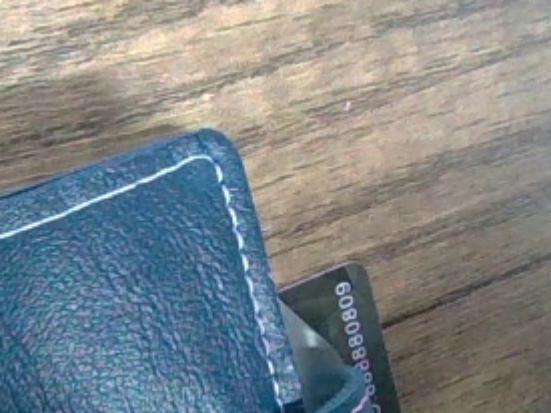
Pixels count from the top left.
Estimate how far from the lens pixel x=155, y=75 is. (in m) ~0.110 m
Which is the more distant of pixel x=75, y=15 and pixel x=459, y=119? pixel x=459, y=119
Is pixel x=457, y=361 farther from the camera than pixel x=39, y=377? yes
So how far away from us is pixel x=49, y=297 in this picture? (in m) ~0.086 m
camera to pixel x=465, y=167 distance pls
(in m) ~0.137 m
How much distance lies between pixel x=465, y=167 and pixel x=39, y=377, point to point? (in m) ~0.082 m
